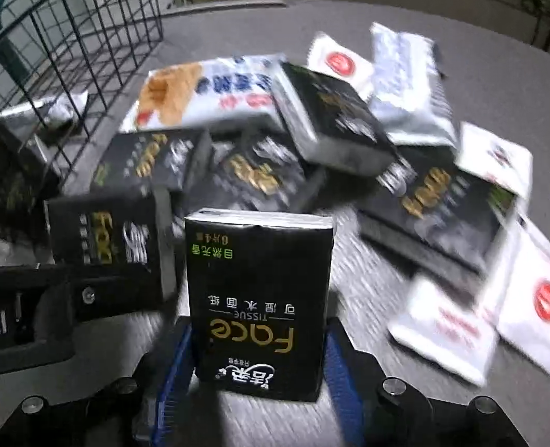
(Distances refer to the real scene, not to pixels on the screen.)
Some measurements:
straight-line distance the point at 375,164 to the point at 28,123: 0.259 m
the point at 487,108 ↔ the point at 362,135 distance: 0.141 m
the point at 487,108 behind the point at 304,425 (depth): 0.082 m
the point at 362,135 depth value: 0.141 m
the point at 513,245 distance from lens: 0.129 m
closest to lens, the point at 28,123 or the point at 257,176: the point at 257,176
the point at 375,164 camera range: 0.148 m
